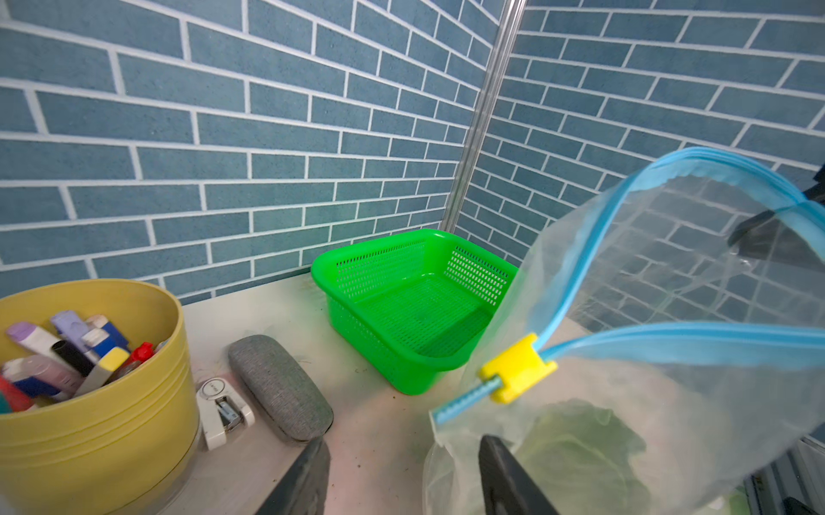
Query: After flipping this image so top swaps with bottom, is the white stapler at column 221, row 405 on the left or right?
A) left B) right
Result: A
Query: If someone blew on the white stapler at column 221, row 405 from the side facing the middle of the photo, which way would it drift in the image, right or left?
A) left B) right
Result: A
